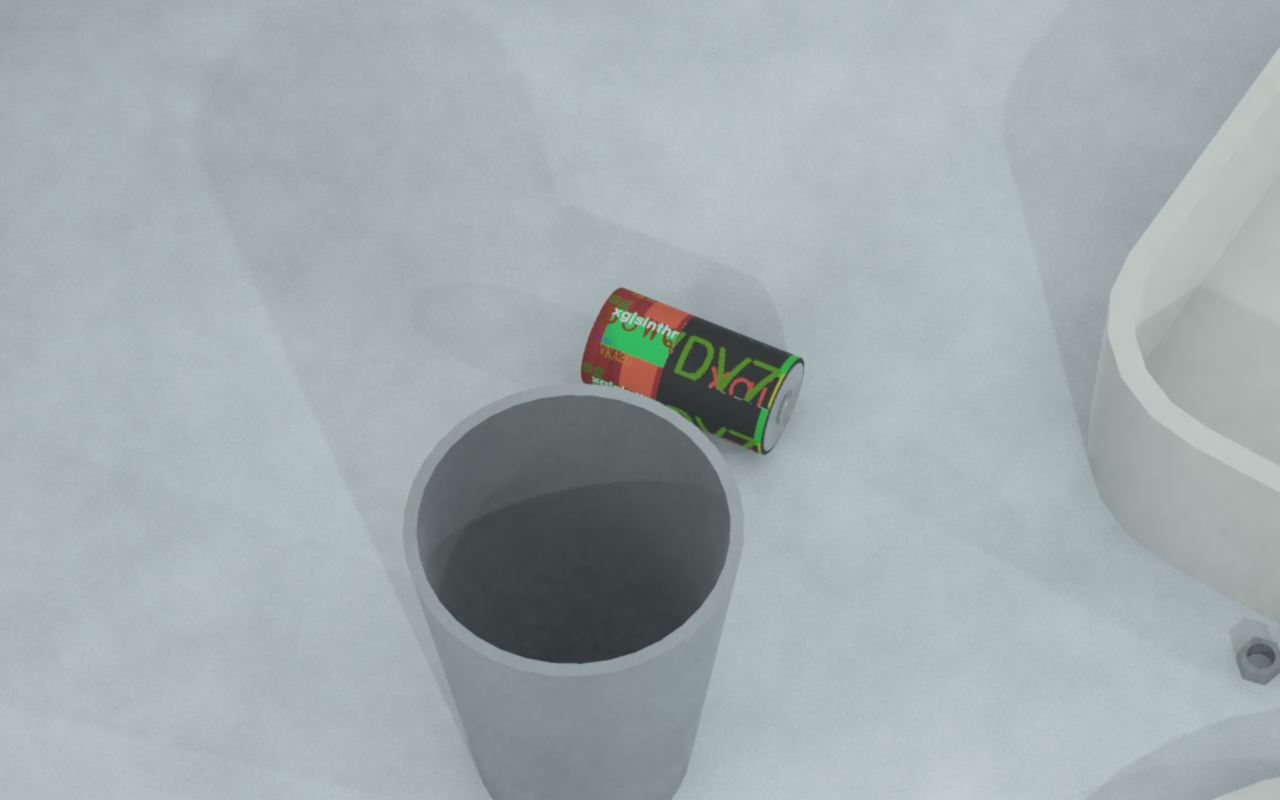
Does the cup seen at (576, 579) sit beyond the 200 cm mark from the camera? no
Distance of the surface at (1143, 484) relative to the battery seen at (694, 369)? Best guess: 11.3 cm.
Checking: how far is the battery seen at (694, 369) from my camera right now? It's roughly 92.4 cm from the lens.
